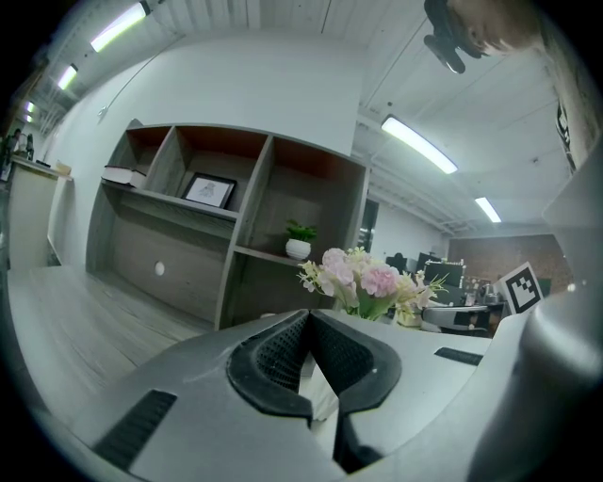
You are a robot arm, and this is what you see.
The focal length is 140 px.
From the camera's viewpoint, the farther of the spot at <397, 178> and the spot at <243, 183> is the spot at <397, 178>.
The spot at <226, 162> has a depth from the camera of 401 millimeters.
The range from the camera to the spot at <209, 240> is 388 millimeters.
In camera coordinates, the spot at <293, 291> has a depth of 419 millimeters.
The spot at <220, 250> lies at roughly 392 millimeters from the camera.
